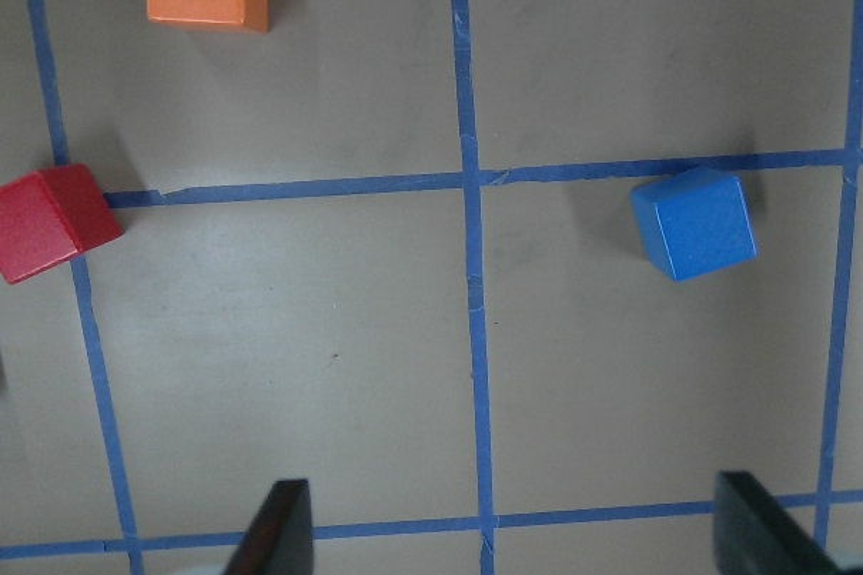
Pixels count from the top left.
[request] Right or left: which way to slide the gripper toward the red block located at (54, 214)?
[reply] left
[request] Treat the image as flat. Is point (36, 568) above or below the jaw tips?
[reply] Point (36, 568) appears below the jaw tips in the image.
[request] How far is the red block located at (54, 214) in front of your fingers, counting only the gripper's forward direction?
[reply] 202 millimetres more.
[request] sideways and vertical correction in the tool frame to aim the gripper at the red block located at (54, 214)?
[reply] Go 230 millimetres to the left and 55 millimetres up.
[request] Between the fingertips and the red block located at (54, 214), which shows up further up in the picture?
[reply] The red block located at (54, 214) is further up in the picture.
